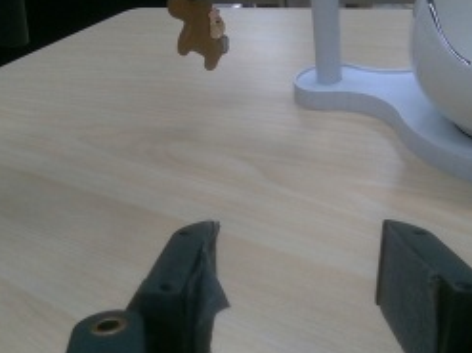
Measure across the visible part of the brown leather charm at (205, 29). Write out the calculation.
Real size ≈ 3.0 cm
Edge pixels: (180, 35), (225, 25)
Apparent size = √((225 − 180)² + (35 − 25)²) = 46 px
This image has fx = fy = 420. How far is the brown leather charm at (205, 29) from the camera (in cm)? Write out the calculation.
Depth = focal length × real size ÷ apparent size = 420 × 3.0 ÷ 46 = 27.4 cm
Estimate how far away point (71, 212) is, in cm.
27.3
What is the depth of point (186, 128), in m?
0.335
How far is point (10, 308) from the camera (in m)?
0.218
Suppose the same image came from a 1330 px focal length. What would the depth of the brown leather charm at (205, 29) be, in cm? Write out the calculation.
Depth = focal length × real size ÷ apparent size = 1330 × 3.0 ÷ 46 = 86.7 cm
